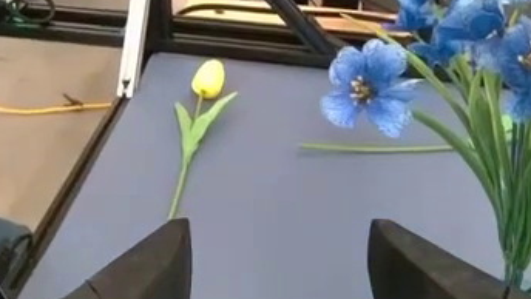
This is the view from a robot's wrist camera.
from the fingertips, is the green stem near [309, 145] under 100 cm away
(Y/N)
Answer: Y
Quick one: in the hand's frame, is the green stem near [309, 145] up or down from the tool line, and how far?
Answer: down: 12.2 cm
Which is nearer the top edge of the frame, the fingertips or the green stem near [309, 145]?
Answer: the green stem near [309, 145]
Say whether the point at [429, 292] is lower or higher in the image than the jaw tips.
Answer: lower
